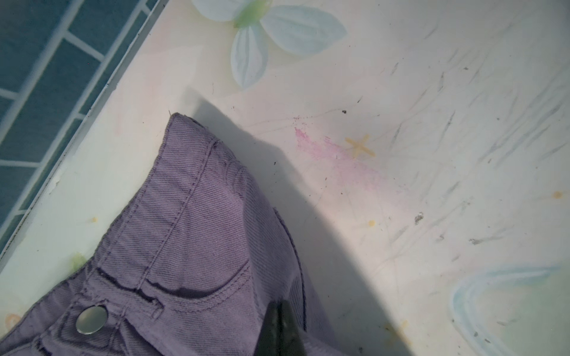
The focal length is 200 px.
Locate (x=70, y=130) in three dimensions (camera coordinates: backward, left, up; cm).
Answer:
(-21.3, 22.4, 5.6)

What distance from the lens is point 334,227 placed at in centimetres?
15.2

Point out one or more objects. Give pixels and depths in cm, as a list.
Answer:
- metal button (91,319): 16.3 cm
- trousers (191,231): 15.5 cm

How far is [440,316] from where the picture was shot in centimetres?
14.8

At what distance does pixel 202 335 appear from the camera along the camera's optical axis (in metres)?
0.15

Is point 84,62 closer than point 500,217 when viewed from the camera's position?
No

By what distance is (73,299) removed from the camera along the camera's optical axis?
165 mm

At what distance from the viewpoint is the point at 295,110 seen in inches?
5.96

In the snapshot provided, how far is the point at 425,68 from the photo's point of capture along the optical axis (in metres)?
0.14

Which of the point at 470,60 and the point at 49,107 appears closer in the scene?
the point at 470,60

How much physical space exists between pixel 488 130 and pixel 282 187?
15.0cm

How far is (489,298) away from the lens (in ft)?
0.47

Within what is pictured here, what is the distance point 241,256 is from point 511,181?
7.85 inches

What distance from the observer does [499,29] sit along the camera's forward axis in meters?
0.14

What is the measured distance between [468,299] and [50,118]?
15.25 inches

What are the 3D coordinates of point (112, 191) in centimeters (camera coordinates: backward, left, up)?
(-16.7, 14.0, -0.4)

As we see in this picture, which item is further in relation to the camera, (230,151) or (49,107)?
(49,107)

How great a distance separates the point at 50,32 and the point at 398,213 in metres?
0.30
